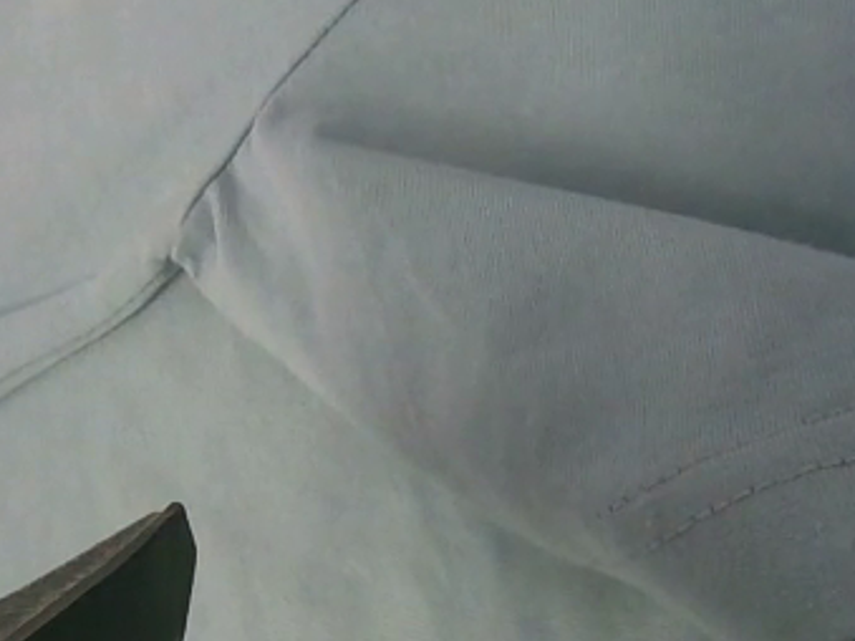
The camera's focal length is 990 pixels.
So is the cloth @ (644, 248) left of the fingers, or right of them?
right
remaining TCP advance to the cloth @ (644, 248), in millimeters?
32
